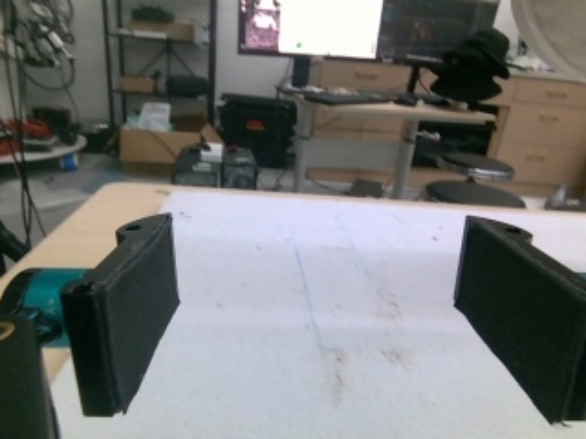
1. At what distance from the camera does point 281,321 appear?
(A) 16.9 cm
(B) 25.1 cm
B
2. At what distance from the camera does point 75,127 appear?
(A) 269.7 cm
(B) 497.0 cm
A
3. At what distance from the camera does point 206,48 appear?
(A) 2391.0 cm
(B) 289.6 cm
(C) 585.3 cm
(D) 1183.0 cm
B
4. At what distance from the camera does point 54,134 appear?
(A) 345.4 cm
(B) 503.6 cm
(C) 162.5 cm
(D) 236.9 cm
D
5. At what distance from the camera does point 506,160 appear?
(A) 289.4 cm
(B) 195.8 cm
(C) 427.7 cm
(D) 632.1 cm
A
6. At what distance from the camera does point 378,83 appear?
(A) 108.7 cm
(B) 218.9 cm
B
